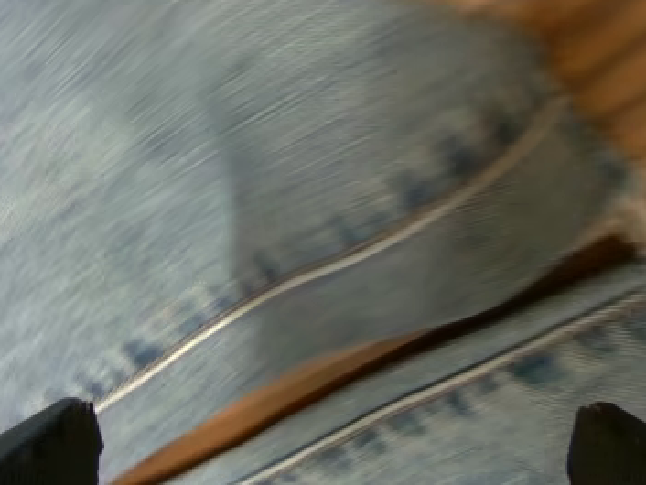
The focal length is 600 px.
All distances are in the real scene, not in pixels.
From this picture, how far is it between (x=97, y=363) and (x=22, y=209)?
0.048 meters

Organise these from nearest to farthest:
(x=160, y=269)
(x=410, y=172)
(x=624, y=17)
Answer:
(x=624, y=17), (x=410, y=172), (x=160, y=269)

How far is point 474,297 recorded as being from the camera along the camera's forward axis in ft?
0.447

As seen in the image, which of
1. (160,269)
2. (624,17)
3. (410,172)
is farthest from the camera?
(160,269)

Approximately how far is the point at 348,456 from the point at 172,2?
0.398ft

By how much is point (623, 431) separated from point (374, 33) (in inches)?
3.36

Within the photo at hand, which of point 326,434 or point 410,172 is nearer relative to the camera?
point 410,172

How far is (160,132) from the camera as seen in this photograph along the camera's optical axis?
141mm

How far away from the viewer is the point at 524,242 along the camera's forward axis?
129mm

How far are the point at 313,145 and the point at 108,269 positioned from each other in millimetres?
67

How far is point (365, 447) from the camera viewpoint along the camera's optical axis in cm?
15.8

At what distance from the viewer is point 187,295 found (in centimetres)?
15.5

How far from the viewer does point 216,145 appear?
138mm

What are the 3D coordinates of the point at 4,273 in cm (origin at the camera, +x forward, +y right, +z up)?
(16.7, -8.9, -0.9)

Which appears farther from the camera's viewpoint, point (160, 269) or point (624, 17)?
point (160, 269)

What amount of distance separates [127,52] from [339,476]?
122mm

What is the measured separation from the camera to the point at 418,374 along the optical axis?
14.7 cm

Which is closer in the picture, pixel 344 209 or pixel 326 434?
pixel 344 209

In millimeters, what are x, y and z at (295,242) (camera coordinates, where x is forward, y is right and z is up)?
(142, -6, 0)

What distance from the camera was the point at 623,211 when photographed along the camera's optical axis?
0.399 ft

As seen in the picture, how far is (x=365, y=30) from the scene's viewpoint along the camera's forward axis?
0.121 meters

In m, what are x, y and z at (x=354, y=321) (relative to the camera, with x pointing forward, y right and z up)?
(0.146, 0.008, -0.019)

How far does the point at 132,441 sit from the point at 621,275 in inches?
5.53
